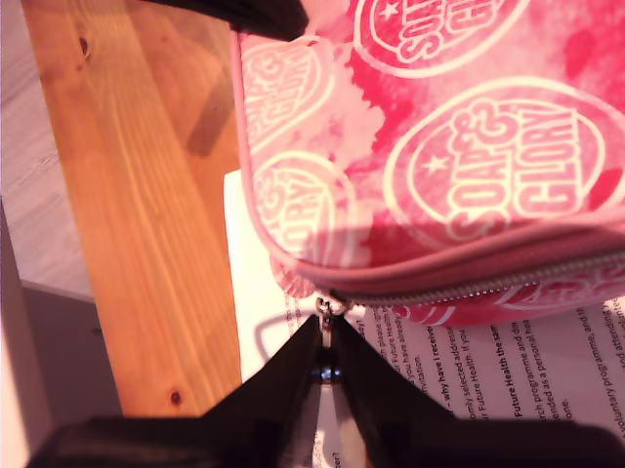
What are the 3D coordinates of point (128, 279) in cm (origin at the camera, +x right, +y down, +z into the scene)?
(-11.3, 2.5, 26.3)

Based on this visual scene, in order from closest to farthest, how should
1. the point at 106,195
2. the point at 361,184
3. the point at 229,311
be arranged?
the point at 361,184, the point at 229,311, the point at 106,195

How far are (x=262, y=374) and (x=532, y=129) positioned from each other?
0.088m

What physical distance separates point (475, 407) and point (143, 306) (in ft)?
0.600

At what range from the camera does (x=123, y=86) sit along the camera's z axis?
0.305 m

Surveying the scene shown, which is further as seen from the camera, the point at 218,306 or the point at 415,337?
the point at 218,306

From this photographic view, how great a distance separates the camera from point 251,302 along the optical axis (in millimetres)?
231

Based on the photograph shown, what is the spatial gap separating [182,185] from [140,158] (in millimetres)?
41

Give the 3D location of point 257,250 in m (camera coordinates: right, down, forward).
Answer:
(-0.033, 0.007, 0.238)

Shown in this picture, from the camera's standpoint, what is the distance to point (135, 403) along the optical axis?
24.1 centimetres

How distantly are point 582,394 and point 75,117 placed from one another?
13.43 inches

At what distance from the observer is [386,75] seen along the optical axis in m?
0.142

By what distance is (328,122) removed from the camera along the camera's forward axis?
0.477ft

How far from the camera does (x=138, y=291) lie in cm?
25.9

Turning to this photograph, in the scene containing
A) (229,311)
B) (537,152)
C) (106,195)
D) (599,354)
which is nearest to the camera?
(537,152)

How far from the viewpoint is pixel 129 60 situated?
31.0cm

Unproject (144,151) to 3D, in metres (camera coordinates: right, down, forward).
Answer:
(-0.112, -0.054, 0.284)

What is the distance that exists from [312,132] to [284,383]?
86 millimetres

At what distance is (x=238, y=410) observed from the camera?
0.080m

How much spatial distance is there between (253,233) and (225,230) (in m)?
0.018

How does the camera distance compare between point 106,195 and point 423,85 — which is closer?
point 423,85

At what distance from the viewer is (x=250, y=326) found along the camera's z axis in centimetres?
22.8

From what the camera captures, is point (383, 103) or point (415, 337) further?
point (415, 337)
